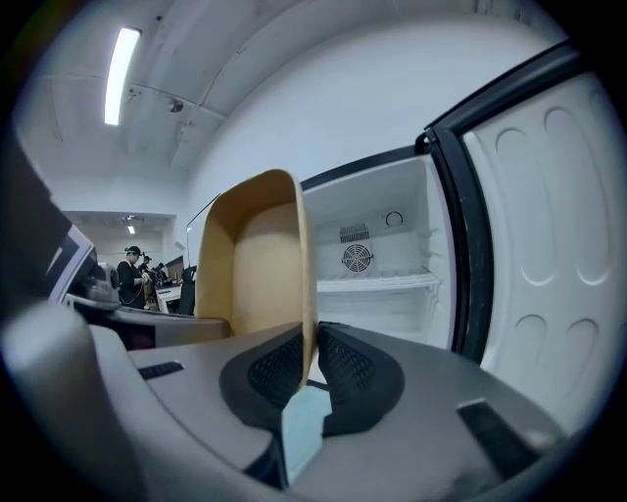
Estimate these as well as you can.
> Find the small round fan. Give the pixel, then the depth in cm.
[356, 258], 42.7 centimeters
